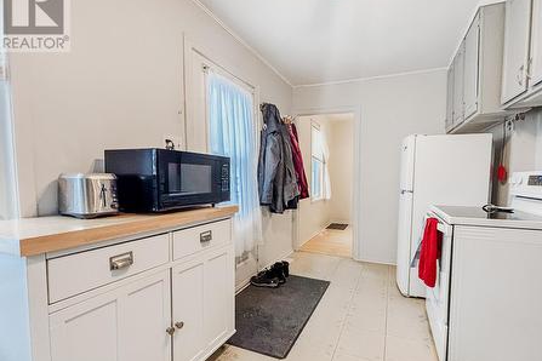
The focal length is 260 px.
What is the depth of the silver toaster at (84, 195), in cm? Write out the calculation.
Edges: (57, 194), (117, 194)
Actual size ≈ 24.3 cm
Size in pixels = 117 - 57 = 60 px
Distance = focal length * actual size / size in pixels = 260 * 24.3 / 60 = 105.3 cm
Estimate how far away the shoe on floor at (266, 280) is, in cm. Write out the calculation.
Edges: (250, 280), (280, 282)
Actual size ≈ 30.0 cm
Size in pixels = sqrt((280 - 250)^2 + (282 - 280)^2) = 30 px
Distance = focal length * actual size / size in pixels = 260 * 30.0 / 30 = 260.0 cm
